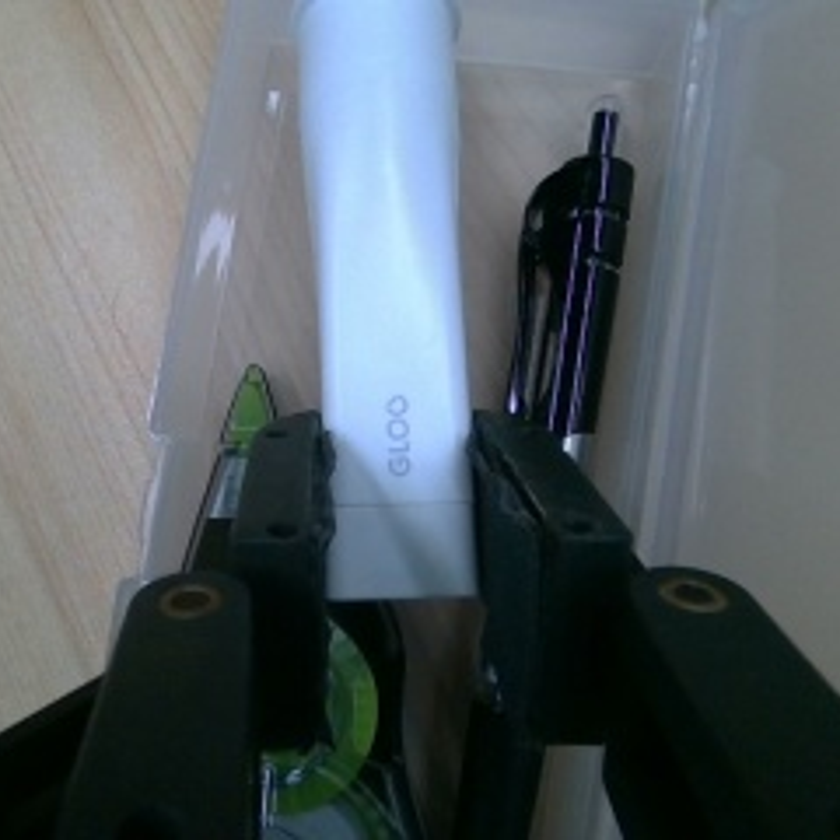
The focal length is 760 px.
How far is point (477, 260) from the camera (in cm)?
13.0
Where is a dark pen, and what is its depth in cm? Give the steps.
Position in the image: (568, 299)
Endpoints: (519, 267), (616, 282)
Apparent span = sqrt((616 - 519)**2 + (282 - 267)**2) = 98 px
Physical span ~ 1.5 cm
Distance = focal length * physical span / apparent span = 760 * 1.5 / 98 = 11.6 cm
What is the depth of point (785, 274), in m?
0.124
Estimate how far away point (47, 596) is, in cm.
13.4
